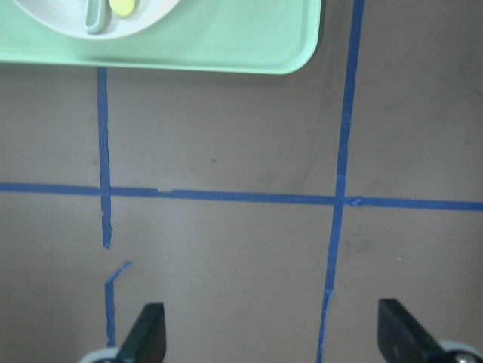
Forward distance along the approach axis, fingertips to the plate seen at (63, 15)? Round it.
17 centimetres
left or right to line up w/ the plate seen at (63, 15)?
left
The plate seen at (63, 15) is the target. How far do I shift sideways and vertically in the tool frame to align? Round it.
left: 17 centimetres; up: 19 centimetres
